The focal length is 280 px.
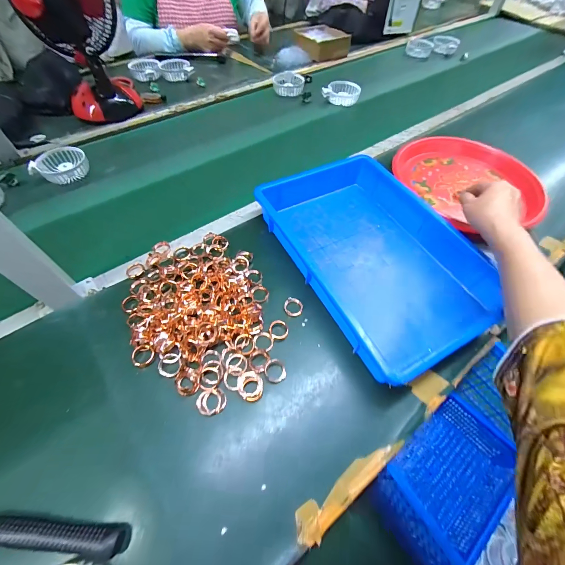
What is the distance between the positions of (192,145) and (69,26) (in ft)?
1.153

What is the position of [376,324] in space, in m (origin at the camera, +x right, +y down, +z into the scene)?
(0.136, 0.062, 0.402)

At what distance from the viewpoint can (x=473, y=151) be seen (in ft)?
2.038

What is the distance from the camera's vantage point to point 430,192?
56.8 centimetres

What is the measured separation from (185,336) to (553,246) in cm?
65.0

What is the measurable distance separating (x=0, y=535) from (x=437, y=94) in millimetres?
1293

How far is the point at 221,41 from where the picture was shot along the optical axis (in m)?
0.888

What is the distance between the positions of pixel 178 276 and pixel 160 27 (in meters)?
1.015

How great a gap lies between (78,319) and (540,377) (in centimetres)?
54.8

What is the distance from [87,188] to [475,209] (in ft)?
2.295

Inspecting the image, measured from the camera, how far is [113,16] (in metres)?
0.618

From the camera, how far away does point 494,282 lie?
0.380m

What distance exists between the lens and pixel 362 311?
41.4 centimetres

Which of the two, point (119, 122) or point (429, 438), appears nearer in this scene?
point (119, 122)

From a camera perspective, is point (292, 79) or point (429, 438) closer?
point (292, 79)

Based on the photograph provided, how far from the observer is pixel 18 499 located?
0.985 ft

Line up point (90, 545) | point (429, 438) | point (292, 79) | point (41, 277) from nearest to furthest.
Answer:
point (90, 545)
point (41, 277)
point (292, 79)
point (429, 438)

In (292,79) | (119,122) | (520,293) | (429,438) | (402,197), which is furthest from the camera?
(429,438)

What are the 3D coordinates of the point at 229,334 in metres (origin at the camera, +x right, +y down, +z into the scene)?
(-0.072, 0.071, 0.375)

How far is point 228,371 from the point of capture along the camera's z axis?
35.8 cm

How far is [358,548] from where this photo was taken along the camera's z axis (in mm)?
874

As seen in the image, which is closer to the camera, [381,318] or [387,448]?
[387,448]

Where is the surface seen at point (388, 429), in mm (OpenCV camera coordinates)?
(127, 177, 331)
